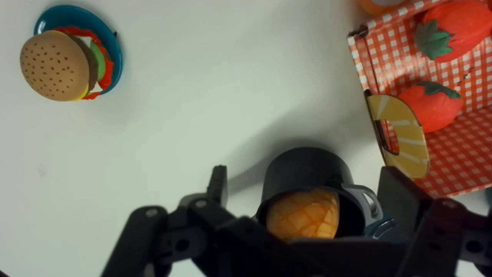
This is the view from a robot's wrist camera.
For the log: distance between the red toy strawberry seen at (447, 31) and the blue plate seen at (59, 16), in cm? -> 38 cm.
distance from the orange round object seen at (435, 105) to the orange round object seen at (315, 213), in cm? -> 16 cm.
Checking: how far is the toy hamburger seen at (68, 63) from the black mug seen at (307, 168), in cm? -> 26 cm.
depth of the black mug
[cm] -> 30 cm.
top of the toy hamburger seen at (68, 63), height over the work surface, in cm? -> 7 cm.
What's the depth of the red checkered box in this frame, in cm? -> 30 cm.
